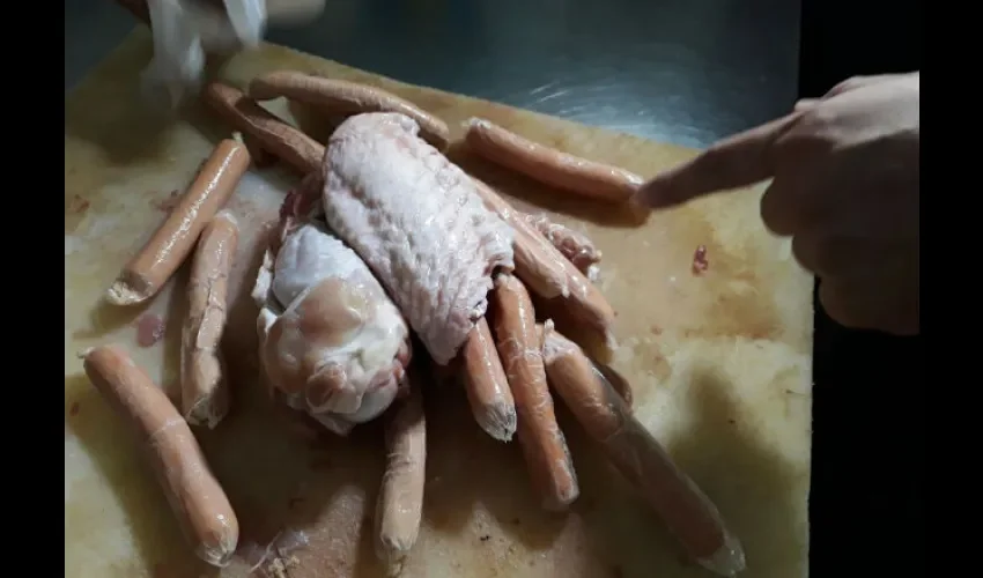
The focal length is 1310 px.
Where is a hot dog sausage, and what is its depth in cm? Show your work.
Position in the image: (531, 394)
Edge pixels: (501, 274), (561, 508)
Size in pixels = sqrt((561 - 501)^2 + (508 - 274)^2) = 242 px
True size ≈ 11.8 cm
Distance = focal length * true size / size in pixels = 1310 * 11.8 / 242 = 63.9 cm
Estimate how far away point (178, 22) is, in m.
0.78
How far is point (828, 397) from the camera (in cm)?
68.2
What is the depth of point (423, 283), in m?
0.64
